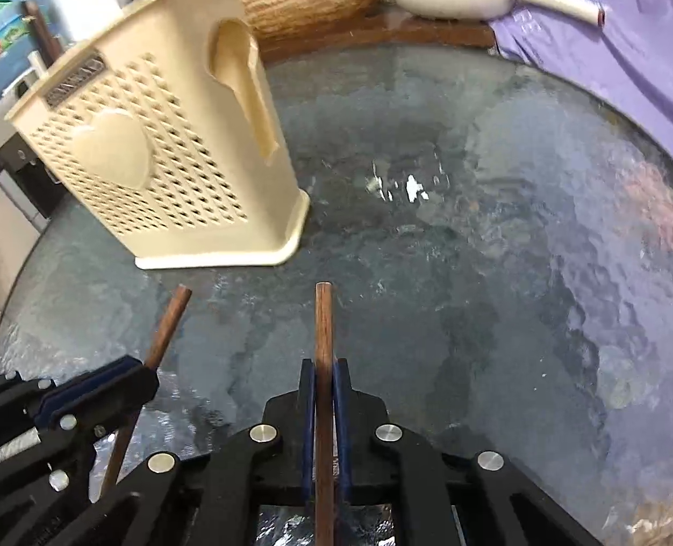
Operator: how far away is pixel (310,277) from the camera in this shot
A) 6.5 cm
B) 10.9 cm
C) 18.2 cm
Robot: C)
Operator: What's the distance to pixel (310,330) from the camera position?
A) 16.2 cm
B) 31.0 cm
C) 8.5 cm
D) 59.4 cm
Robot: A)
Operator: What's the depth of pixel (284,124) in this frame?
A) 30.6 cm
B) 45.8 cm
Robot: A)
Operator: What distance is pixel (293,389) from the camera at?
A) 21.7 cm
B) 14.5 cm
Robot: B)
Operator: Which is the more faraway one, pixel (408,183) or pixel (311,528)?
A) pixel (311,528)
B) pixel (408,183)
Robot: B)
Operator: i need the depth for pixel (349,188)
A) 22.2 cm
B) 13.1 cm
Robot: A)
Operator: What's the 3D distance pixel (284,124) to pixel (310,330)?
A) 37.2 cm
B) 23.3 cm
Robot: B)
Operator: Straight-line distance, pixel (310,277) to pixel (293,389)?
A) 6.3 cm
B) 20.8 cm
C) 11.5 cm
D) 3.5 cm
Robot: A)
